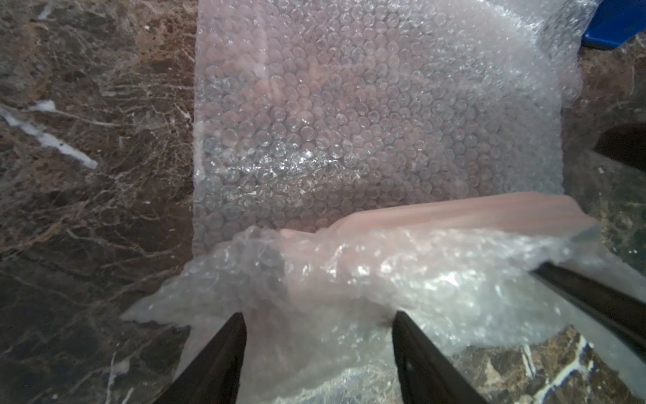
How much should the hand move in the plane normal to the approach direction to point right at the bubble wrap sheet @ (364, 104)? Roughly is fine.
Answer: Right by 4 centimetres; up by 7 centimetres.
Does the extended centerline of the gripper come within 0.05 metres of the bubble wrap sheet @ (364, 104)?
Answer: No
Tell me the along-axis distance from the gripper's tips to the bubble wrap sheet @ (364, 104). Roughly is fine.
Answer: About 12 centimetres.
